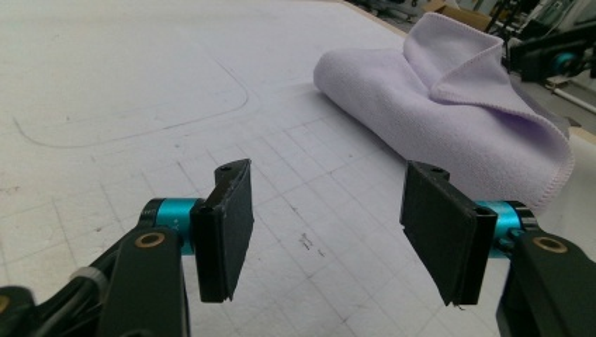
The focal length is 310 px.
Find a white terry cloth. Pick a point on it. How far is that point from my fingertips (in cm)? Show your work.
Where the fingertips would meet: at (324, 188), depth: about 11.4 cm
White terry cloth: at (430, 94), depth: about 24.1 cm
Ahead = object depth - fingertip depth = 24.1 - 11.4 = 12.7 cm
Right of the fingertips: about 9.5 cm
Down from the fingertips: about -6.6 cm
Distance = sqrt(ahead^2 + right^2 + down^2) = sqrt(12.7^2 + 9.5^2 + (-6.6)^2) = 17.2 cm
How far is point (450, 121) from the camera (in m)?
0.200
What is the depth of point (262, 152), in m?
0.199
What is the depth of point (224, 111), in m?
0.221
